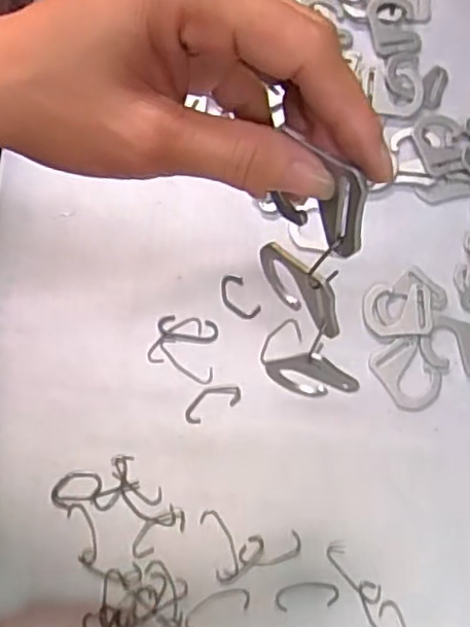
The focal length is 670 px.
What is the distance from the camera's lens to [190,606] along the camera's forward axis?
1.275 ft

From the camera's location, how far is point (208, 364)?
428 millimetres

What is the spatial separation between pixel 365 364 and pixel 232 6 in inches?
11.14

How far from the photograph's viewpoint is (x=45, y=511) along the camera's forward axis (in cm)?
40.4

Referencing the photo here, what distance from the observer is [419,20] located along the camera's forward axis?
1.611ft

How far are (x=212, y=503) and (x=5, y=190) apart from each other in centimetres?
24.4

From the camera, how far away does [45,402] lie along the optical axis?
1.374ft

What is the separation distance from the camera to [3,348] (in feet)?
1.410

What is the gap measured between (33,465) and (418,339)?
253 mm

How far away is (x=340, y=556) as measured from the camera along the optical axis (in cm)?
39.4

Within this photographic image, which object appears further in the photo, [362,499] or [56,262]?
[56,262]

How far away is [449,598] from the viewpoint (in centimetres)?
38.8

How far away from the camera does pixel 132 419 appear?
418mm

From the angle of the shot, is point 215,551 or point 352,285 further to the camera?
point 352,285

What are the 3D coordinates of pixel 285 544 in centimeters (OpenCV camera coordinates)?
(3.0, 13.9, 39.7)

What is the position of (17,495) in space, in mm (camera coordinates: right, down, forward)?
(-130, 109, 404)

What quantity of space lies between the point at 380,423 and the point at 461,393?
0.185 ft

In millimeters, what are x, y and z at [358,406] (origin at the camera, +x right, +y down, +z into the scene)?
(78, 58, 417)

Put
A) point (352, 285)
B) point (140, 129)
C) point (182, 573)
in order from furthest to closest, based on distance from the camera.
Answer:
1. point (352, 285)
2. point (182, 573)
3. point (140, 129)

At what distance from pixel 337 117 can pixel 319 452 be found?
265mm

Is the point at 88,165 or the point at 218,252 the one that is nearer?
the point at 88,165

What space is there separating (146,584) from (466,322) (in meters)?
0.258

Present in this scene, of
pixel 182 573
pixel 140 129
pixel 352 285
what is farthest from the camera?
pixel 352 285
